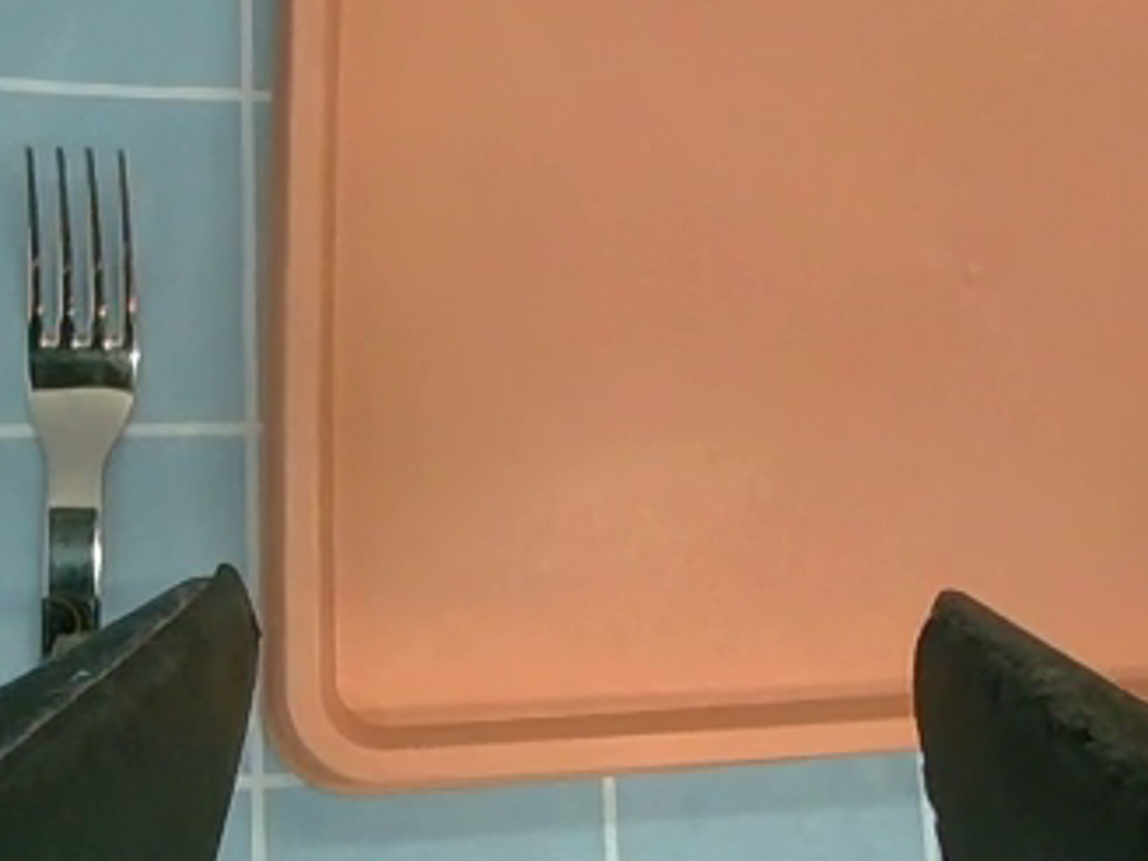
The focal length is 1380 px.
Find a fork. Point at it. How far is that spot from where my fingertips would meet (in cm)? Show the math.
Where the fingertips would meet: pixel (573, 622), depth ≈ 14.9 cm
Fork: pixel (82, 351), depth ≈ 31.3 cm
Ahead = object depth − fingertip depth = 31.3 − 14.9 = 16.4 cm
Right of the fingertips ≈ -11.4 cm
Down from the fingertips ≈ -4.1 cm
Total distance = √(ahead² + right² + down²) = √(16.4² + (-11.4)² + (-4.1)²) = 20.4 cm
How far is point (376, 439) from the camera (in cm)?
31.4
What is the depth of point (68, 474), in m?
0.308
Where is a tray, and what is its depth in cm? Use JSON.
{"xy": [820, 218], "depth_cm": 34.4}
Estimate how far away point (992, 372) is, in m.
0.348
